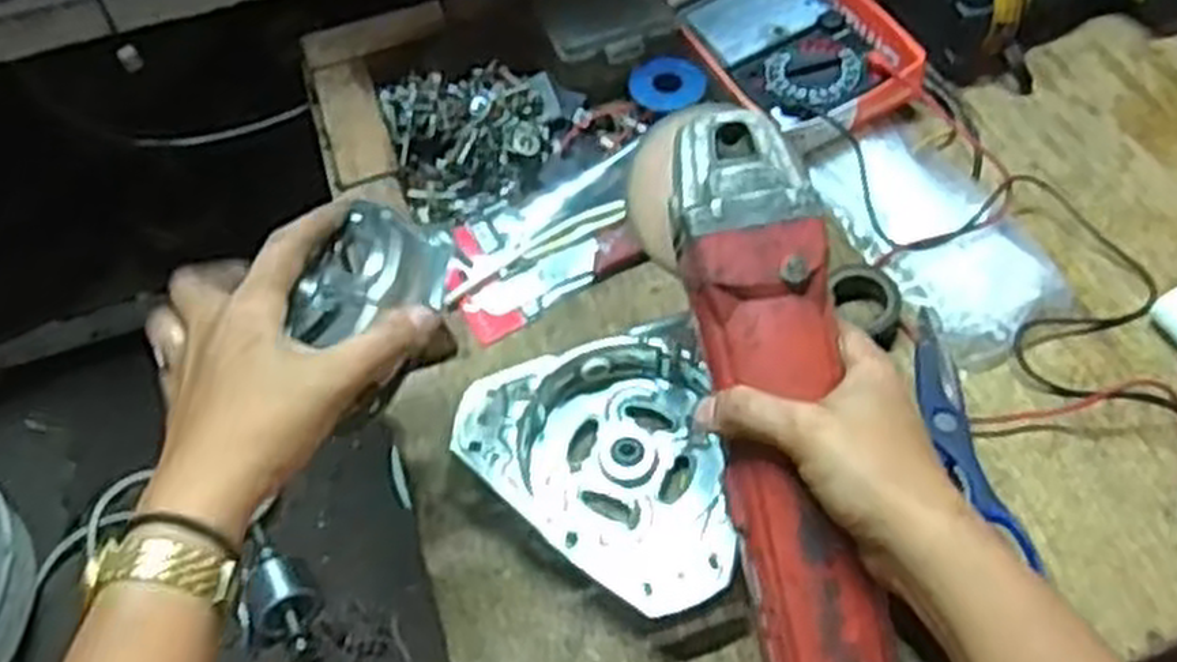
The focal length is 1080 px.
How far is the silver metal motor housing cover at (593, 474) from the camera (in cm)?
58.8
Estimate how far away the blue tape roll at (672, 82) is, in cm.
77.3
